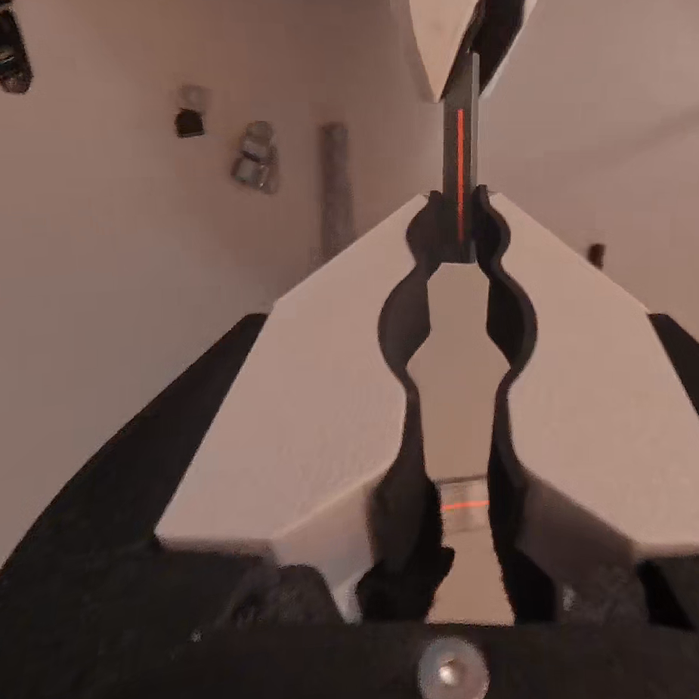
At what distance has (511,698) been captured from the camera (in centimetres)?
5.2

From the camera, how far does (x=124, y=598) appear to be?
68 mm

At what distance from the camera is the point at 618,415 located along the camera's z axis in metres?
0.075

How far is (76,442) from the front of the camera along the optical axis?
0.659ft

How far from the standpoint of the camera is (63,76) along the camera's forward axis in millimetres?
194

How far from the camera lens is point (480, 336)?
0.214m

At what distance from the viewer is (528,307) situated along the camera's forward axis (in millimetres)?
92

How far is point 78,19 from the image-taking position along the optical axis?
0.193 metres

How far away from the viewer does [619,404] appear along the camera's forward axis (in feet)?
0.250
